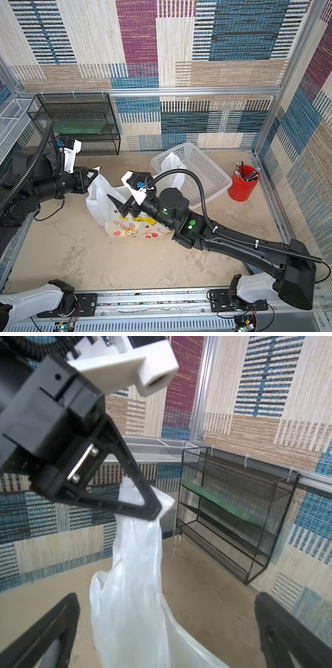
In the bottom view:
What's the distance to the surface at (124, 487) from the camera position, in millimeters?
156 mm
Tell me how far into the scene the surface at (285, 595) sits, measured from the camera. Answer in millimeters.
578 mm
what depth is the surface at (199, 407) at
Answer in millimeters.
718 mm
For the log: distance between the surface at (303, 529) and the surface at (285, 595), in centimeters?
20.9 cm
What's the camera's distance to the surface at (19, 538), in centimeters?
54.1 cm
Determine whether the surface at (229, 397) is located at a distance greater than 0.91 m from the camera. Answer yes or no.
No
